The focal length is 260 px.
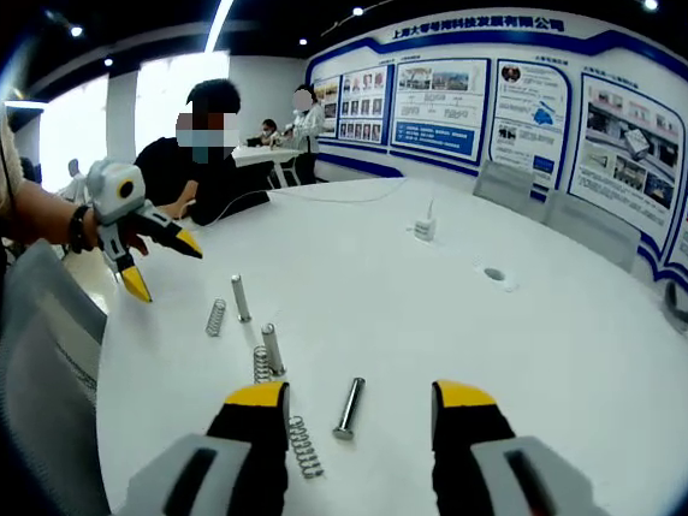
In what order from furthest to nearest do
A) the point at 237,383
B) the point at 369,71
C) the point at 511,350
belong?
1. the point at 369,71
2. the point at 511,350
3. the point at 237,383

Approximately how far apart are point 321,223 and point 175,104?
4306 mm

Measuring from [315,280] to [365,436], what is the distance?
22.6cm

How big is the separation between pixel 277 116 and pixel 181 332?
4.742 metres

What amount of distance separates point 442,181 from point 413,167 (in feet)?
1.330

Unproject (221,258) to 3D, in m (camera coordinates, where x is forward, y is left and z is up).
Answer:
(0.400, 0.210, 0.001)

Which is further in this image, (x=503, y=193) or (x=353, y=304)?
(x=503, y=193)

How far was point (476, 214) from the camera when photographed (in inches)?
27.51

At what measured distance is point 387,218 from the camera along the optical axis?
59.8 cm

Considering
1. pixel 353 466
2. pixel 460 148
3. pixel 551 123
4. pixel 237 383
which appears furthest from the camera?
pixel 460 148

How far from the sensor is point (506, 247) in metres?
0.499

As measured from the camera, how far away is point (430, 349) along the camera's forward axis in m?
0.247

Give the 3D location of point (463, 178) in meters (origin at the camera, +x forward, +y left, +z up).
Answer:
(2.092, -1.102, 0.750)

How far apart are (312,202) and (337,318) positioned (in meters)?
0.463

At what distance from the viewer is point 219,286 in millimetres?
329

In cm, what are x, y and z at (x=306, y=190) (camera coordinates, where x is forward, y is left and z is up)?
(80.1, 12.5, 21.9)

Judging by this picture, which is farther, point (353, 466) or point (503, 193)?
point (503, 193)

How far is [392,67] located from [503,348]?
315.6 cm

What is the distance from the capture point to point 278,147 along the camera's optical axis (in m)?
2.508

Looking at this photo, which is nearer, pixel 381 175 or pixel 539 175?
pixel 539 175

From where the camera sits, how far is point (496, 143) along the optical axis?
170.0cm

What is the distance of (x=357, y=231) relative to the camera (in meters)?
0.515

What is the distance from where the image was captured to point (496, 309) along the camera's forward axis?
0.998ft
